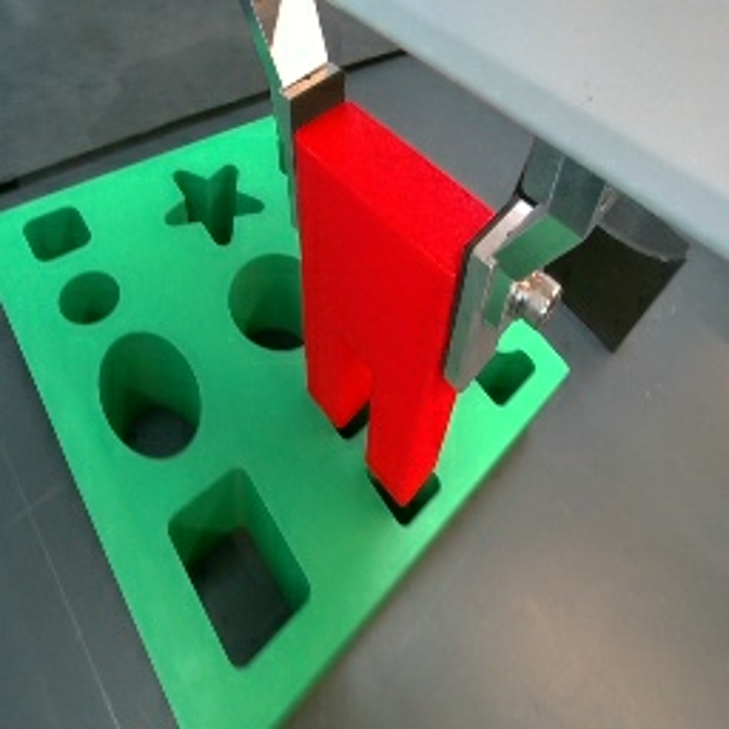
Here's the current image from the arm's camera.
Operator: What's the depth to the board at column 143, row 485?
Robot: 178 millimeters.
Operator: Please verify whether the lens is less than 82 millimeters from point column 75, row 331.
Robot: No.
Operator: Is point column 166, row 476 or is point column 29, row 252 the farther one from the camera?
Robot: Point column 29, row 252.
Operator: Estimate the distance from the camera to point column 385, row 326.
Robot: 136 millimeters.
Operator: Point column 588, row 610 is how far from the camera?
Robot: 243 millimeters.
Operator: Is point column 75, row 593 less than 250 millimeters from the camera?
Robot: Yes.
